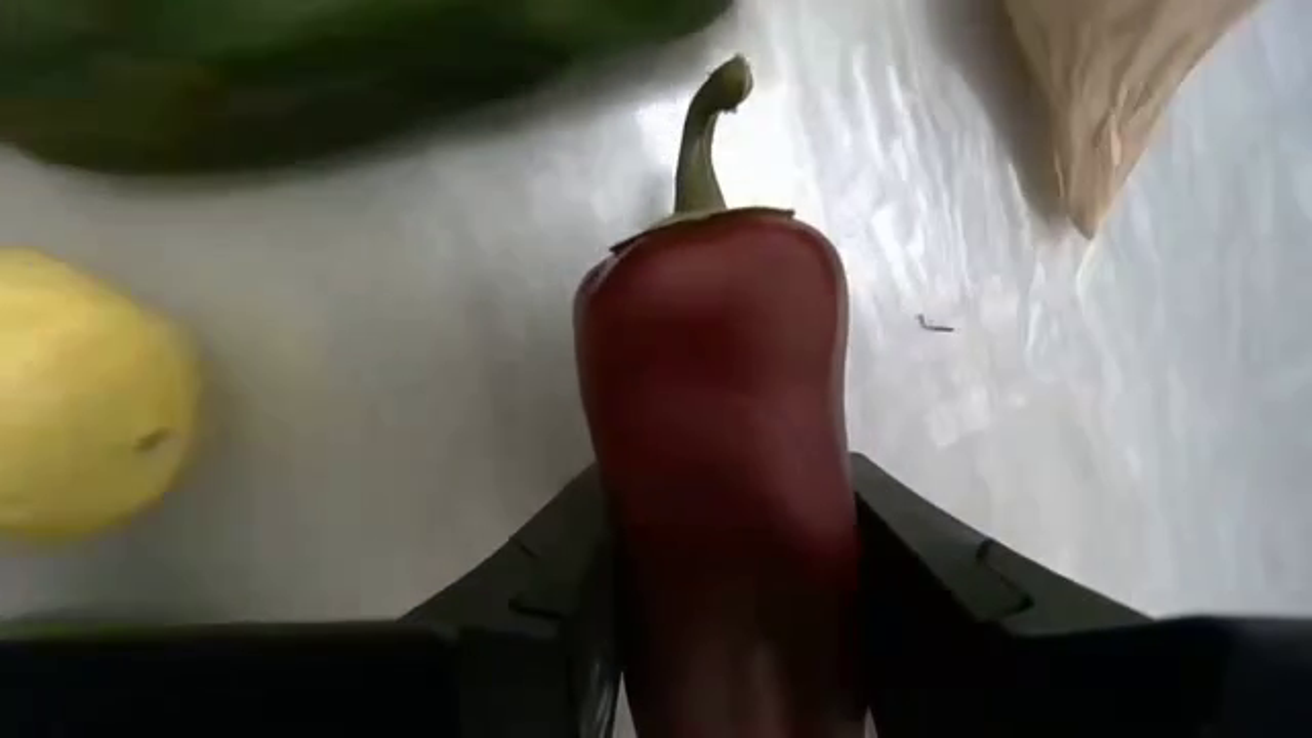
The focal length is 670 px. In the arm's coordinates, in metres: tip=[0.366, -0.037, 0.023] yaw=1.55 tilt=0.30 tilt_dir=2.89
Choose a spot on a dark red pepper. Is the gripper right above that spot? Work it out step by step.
Dark red pepper: pixel (716, 439)
Where the gripper would land: (724, 484)
Error right in the picture ≈ -0.006 m
Error up in the picture ≈ 0.014 m
Picture right, in the arm's axes = (cos(yaw), sin(yaw)) = (cos(1.55), sin(1.55)) = (0.021, 1.000)
Picture up, in the arm's axes = (-sin(yaw), cos(yaw)) = (-1.000, 0.021)
Move = error right * picture right + error up * picture up = -0.006 * (0.021, 1.000) + 0.014 * (-1.000, 0.021) = (-0.014, -0.006) m
Goal = tip + move = (0.366, -0.037) + (-0.014, -0.006) = (0.352, -0.043) m
Length of the move = sqrt((-0.014)^2 + (-0.006)^2) = 0.015 m
Lined up (within 0.02 m)? 0.015 < 0.02, so yes
